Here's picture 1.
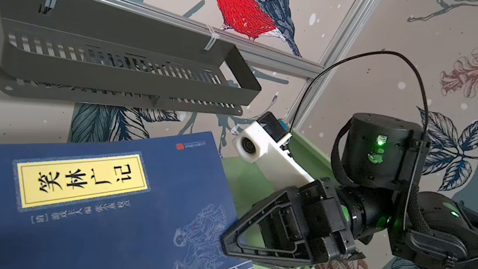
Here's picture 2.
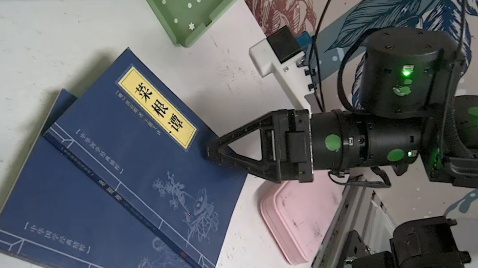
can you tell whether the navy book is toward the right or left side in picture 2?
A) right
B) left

B) left

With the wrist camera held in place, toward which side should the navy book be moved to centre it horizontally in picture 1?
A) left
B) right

B) right

